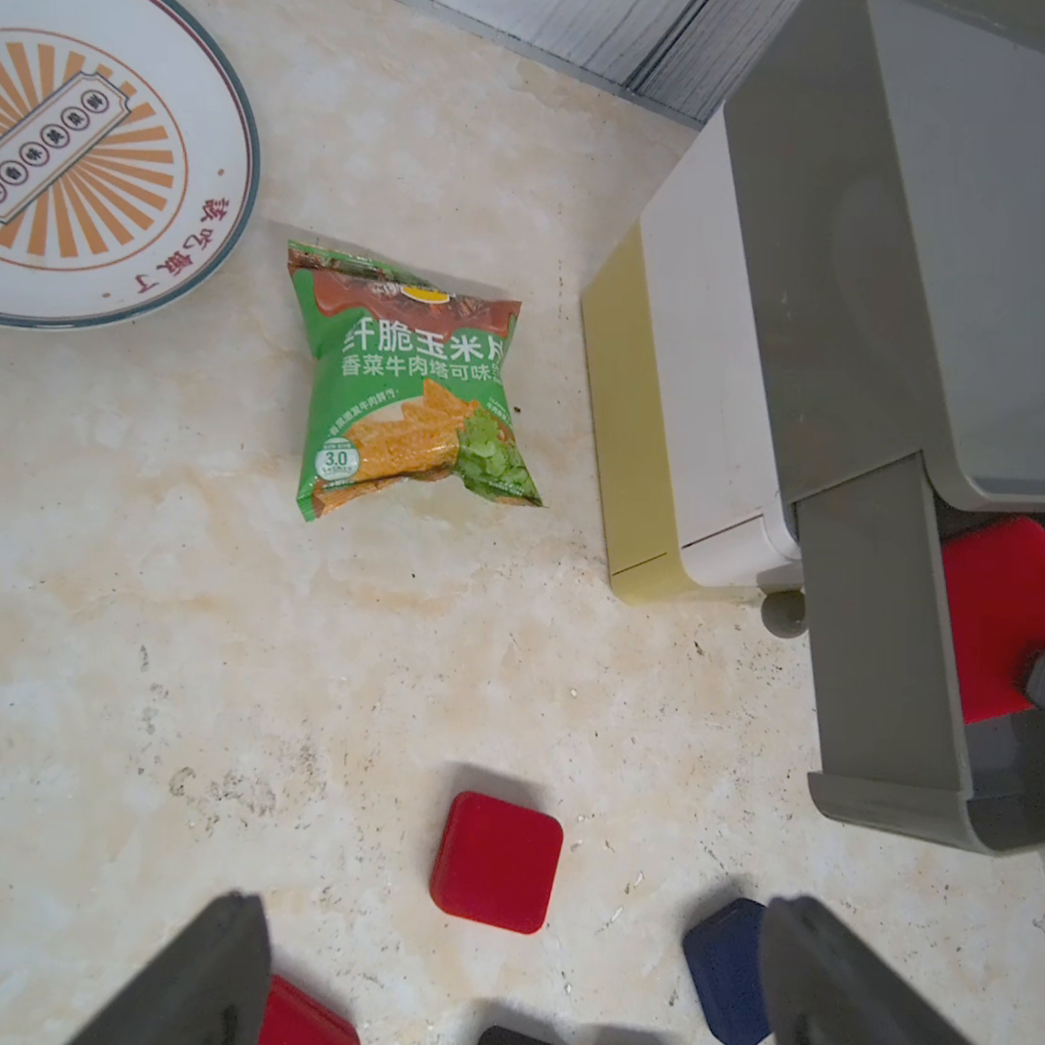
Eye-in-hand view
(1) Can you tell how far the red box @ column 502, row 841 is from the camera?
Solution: 318 millimetres.
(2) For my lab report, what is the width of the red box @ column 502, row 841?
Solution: 60 millimetres.
